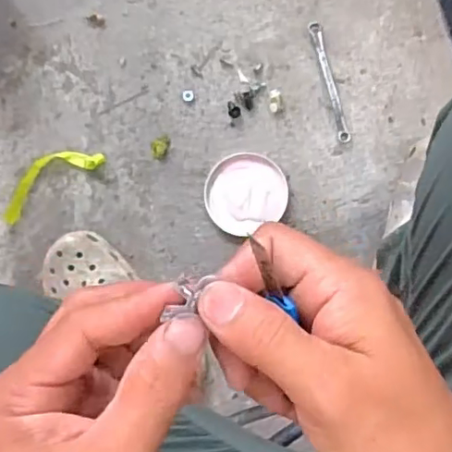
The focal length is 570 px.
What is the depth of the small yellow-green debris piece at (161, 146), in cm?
74.9
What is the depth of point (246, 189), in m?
0.734
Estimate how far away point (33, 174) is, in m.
0.751
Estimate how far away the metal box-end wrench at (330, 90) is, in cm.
74.2
